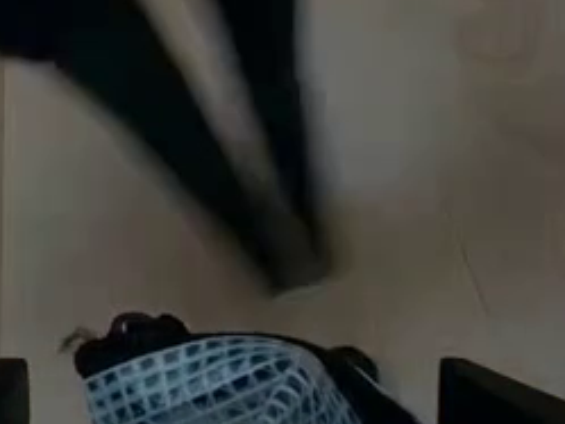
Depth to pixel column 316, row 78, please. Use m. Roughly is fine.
0.21 m.

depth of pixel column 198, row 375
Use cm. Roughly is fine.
10 cm.

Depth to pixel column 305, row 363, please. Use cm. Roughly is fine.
10 cm.

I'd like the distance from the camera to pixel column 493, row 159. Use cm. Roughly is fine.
18 cm.

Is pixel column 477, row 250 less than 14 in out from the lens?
Yes.

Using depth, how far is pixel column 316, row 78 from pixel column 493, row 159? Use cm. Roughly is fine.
5 cm.

